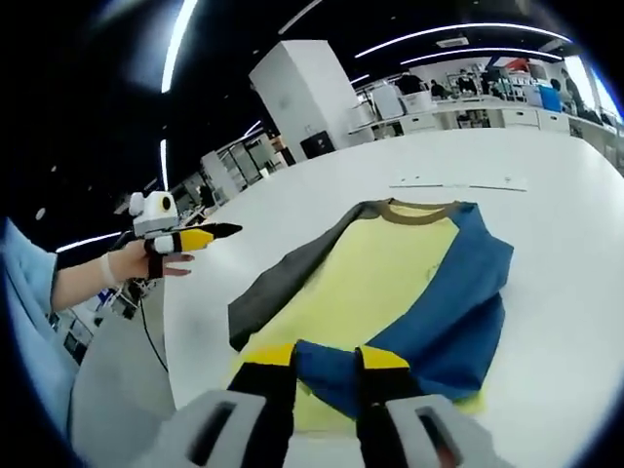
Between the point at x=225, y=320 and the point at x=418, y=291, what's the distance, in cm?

27.8 centimeters

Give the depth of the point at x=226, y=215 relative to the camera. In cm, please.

103.3 centimeters

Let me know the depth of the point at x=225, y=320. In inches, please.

11.3 inches

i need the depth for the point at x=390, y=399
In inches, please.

2.2 inches

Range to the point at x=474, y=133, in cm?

51.5 centimeters

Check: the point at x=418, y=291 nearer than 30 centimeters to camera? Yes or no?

yes

